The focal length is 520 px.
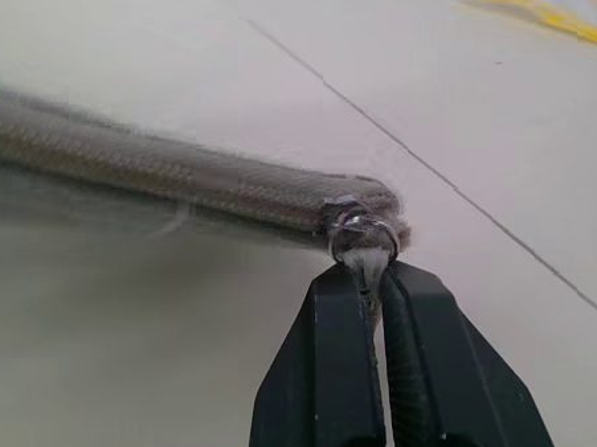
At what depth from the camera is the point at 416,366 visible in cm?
6.5

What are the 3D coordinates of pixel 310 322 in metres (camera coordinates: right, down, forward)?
(0.002, 0.014, 0.074)

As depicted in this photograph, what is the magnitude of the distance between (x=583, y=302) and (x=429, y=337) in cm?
17.4

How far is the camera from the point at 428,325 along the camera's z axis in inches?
2.74

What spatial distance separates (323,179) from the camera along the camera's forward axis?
9.7 centimetres

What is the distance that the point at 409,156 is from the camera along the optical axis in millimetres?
262

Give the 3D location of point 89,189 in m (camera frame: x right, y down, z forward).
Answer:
(-0.033, -0.005, 0.085)

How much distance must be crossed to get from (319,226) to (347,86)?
0.738 feet

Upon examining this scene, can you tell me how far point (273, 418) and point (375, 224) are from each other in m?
0.040

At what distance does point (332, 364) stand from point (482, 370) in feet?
0.062

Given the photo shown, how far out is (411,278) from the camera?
8.2cm

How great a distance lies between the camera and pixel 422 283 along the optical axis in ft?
0.262

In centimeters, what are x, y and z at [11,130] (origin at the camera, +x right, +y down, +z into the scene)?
(-4.4, -1.4, 8.2)

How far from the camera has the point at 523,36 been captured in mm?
400

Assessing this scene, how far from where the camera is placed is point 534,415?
6.1 cm

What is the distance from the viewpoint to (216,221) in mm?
91
